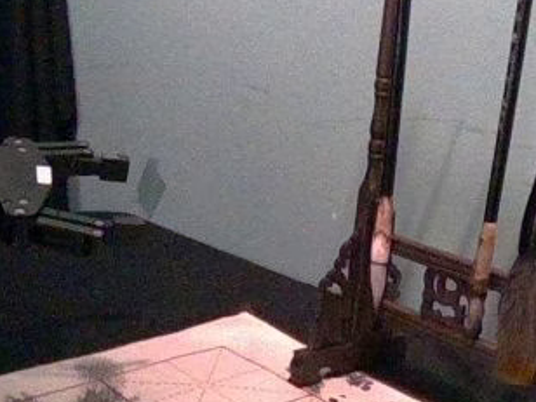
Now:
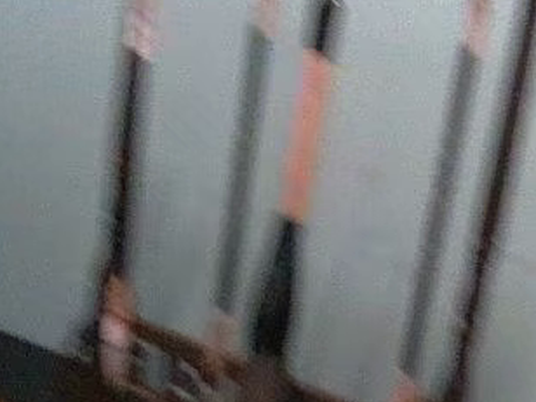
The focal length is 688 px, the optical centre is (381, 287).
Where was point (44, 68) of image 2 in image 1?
[303, 17]
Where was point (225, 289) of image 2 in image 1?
[494, 200]
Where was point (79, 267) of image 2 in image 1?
[334, 204]
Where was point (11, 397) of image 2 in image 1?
[281, 321]
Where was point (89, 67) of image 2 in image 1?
[344, 9]
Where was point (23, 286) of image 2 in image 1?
[284, 224]
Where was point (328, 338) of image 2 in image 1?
out of view
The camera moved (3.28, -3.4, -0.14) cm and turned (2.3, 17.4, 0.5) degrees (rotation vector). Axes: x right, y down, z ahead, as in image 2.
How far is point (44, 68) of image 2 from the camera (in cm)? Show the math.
In image 1: (303, 17)
Lens distortion: small
Corrected for the turn = (303, 17) rotated by (-2.3, -17.4, -0.5) degrees = (77, 29)
Parallax in y = 29 - 68 = -39 px
Pixels from centre = 29 - 287 = -258 px
Depth = (focal length * move down - pixels from centre * move ahead) / parallax = (688 * (-3.4) - (-258) * (-0.14)) / (-39) = (-2339.2 - 36.12) / (-39) = -2375.32 / (-39) = 60.9 cm
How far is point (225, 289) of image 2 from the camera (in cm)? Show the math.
In image 1: (494, 200)
Lens distortion: small
Corrected for the turn = (494, 200) rotated by (-2.3, -17.4, -0.5) degrees = (283, 228)
Parallax in y = 228 - 289 = -61 px
Pixels from centre = 228 - 287 = -59 px
Depth = (focal length * move down - pixels from centre * move ahead) / parallax = (688 * (-3.4) - (-59) * (-0.14)) / (-61) = (-2339.2 - 8.26) / (-61) = -2347.46 / (-61) = 38.5 cm
